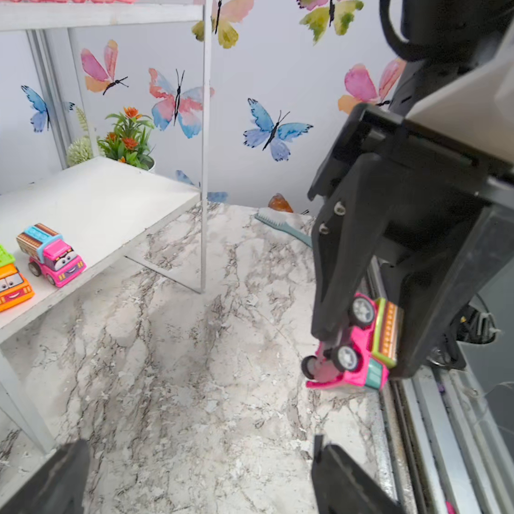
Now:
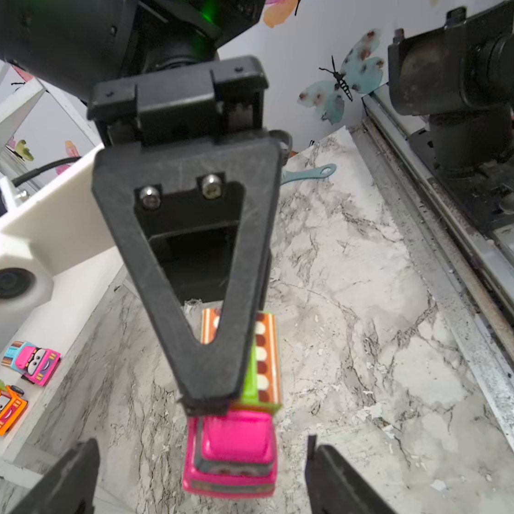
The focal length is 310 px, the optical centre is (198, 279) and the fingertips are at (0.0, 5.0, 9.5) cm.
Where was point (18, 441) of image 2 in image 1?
[12, 328]
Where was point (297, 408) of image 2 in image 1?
[243, 416]
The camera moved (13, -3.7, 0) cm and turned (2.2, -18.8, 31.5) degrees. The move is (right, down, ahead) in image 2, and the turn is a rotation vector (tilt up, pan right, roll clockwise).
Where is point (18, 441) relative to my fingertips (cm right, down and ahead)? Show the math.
In image 1: (12, 328)
Lens distortion: small
Without the rotation = (12, 328) rotated by (-2.2, 18.8, -31.5) degrees = (174, 390)
Parallax in x = 174 − 18 = 156 px
Pixels from centre = 174 − 198 = -24 px
Depth = (focal length × move right − pixels from centre × move ahead) ÷ parallax = (310 × 13 − (-24) × 0) ÷ 156 = (4030 − 0) ÷ 156 = 4030 ÷ 156 = 25.8 cm
Right of the camera ≈ -15.1 cm
Down from the camera ≈ 12.7 cm
From the fingertips = (right, down, depth) − fingertips = (-15.1, 12.7, 25.8) − (0.0, 5.0, 9.5) = (-15.1, 7.7, 16.3) cm
Would the fingertips close on that exact spot? no
